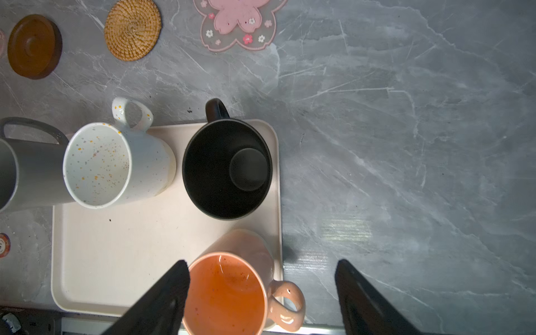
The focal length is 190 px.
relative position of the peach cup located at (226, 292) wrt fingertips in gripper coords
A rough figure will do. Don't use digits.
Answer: Left by four centimetres; down by seventeen centimetres; forward by nine centimetres
